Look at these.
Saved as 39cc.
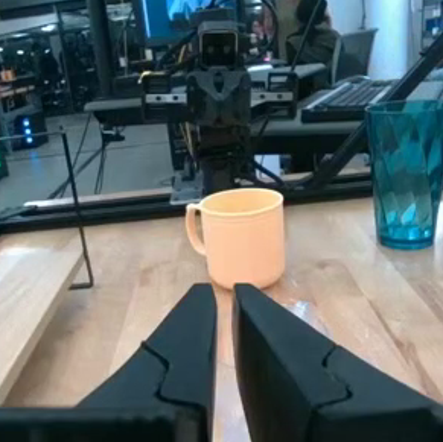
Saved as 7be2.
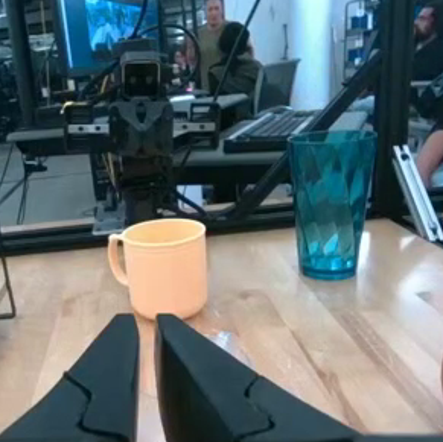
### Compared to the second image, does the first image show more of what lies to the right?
No

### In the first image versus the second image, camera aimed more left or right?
Left

